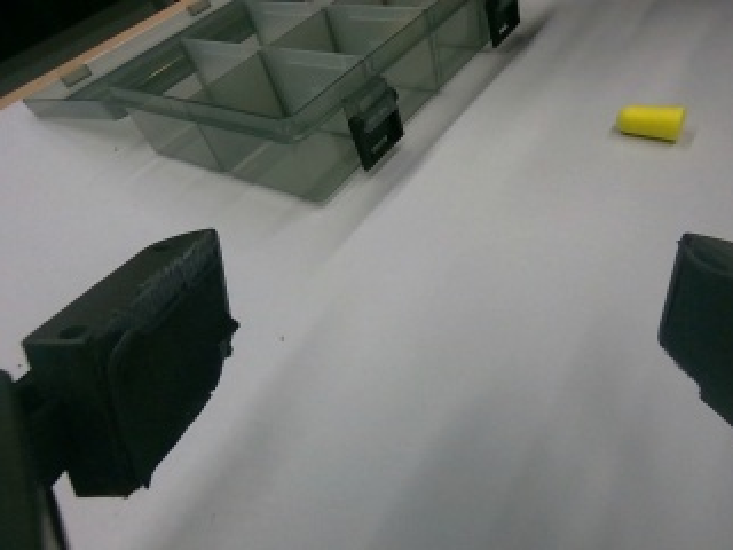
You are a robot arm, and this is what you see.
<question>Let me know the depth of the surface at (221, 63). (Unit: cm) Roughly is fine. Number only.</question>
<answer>26</answer>
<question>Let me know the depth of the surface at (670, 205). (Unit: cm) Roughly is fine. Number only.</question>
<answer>17</answer>
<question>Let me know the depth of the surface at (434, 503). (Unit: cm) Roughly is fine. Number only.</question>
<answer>12</answer>
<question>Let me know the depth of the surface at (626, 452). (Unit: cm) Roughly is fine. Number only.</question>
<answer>12</answer>
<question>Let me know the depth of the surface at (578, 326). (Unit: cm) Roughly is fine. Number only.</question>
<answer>14</answer>
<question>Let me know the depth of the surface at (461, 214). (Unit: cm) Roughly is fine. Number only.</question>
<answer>19</answer>
